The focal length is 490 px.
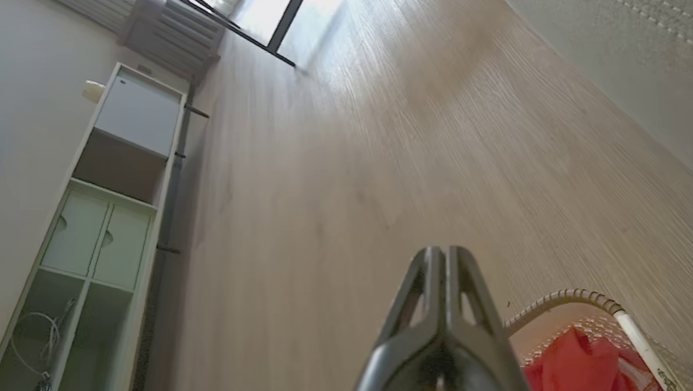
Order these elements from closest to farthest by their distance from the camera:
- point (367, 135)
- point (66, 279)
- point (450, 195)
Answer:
point (450, 195) → point (367, 135) → point (66, 279)

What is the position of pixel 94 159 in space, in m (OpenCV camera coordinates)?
(-1.107, -0.164, 2.437)

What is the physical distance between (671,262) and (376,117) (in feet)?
2.697

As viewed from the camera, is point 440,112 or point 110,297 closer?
point 440,112

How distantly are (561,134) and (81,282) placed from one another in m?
1.729

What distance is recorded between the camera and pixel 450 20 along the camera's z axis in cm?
106.2

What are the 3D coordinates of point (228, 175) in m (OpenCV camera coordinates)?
(-0.484, -0.086, 2.204)

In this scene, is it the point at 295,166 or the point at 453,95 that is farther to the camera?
the point at 295,166

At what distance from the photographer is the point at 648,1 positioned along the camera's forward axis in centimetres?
21.1

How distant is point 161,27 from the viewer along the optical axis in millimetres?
3600

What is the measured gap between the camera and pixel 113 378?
1740 mm

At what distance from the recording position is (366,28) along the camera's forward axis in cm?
147.2

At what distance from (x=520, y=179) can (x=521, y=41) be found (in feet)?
0.905

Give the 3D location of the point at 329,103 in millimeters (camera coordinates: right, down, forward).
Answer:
(-48, -277, 1512)

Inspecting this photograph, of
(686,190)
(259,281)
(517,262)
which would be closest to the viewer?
(686,190)

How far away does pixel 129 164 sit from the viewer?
2.472 meters

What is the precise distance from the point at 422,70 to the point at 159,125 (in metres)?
1.895

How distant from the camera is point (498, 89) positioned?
827 mm

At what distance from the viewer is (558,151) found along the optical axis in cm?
65.5

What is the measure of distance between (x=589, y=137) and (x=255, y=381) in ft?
3.235

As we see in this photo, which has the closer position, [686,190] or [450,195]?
[686,190]

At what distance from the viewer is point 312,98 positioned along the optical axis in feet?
5.426

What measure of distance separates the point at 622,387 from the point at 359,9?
1.421 meters
